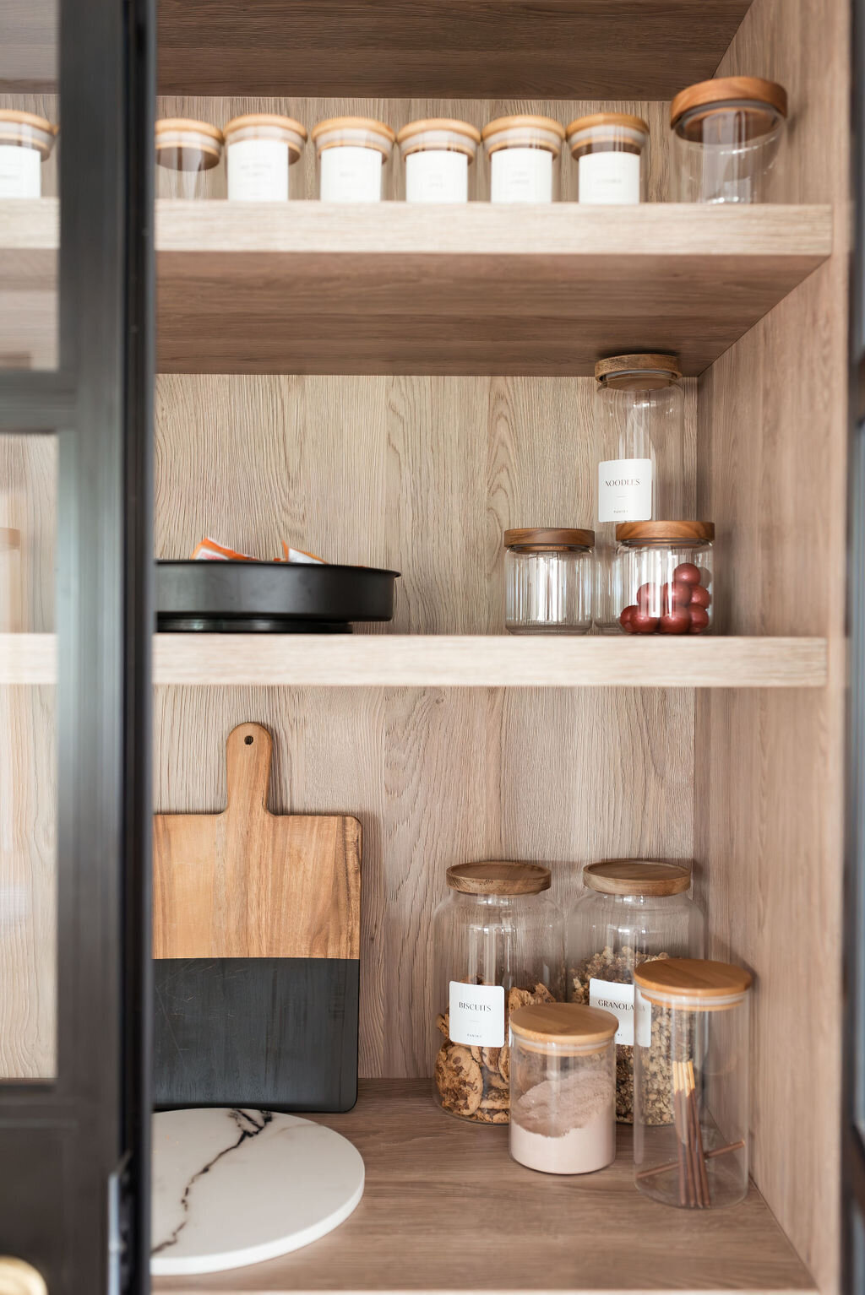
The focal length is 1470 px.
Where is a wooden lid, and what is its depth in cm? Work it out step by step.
Location: (693, 983)
Edges: (633, 978), (750, 987)
Size in pixels = sqrt((750 - 633)^2 + (987 - 978)^2) = 117 px
Actual size ≈ 10.8 cm
Distance = focal length * actual size / size in pixels = 1470 * 10.8 / 117 = 135.7 cm
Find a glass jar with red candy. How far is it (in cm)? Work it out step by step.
Location: (665, 577)
Edges: (663, 522), (666, 633)
Size in pixels = sqrt((666 - 663)^2 + (633 - 522)^2) = 111 px
Actual size ≈ 10.7 cm
Distance = focal length * actual size / size in pixels = 1470 * 10.7 / 111 = 141.7 cm
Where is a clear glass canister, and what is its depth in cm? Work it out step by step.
Location: (633, 457)
Edges: (607, 631), (649, 354)
Size in pixels = sqrt((649 - 607)^2 + (631 - 354)^2) = 280 px
Actual size ≈ 28.9 cm
Distance = focal length * actual size / size in pixels = 1470 * 28.9 / 280 = 151.7 cm
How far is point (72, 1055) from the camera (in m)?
1.175
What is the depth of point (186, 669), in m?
1.251
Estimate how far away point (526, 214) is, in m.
1.259
